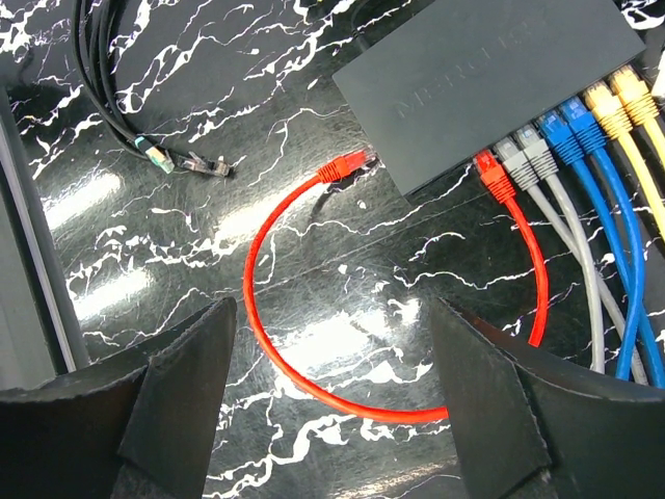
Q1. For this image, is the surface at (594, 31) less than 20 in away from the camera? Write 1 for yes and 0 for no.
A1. 1

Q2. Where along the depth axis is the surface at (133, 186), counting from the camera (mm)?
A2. About 360 mm

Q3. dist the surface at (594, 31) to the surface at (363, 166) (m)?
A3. About 0.160 m

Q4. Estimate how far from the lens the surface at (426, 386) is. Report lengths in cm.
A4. About 28.4 cm

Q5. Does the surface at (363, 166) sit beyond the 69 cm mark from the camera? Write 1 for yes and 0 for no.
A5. 0

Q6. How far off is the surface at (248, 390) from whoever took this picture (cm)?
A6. About 32.4 cm

